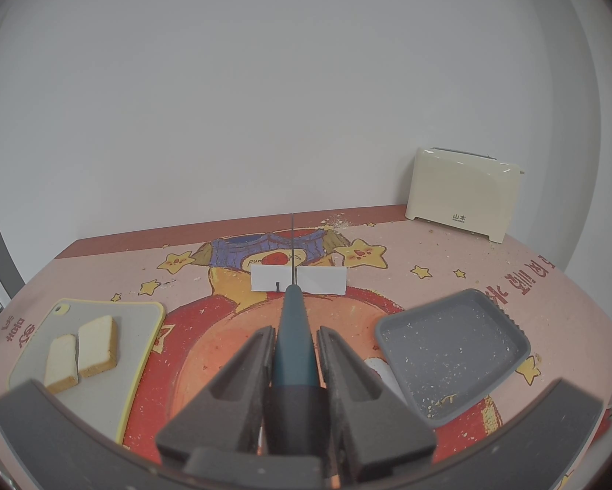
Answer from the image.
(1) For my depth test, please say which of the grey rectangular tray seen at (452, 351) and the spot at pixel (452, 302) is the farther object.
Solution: The spot at pixel (452, 302).
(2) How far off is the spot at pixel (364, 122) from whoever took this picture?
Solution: ~364 millimeters.
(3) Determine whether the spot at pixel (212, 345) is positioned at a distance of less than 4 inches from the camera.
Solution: No.
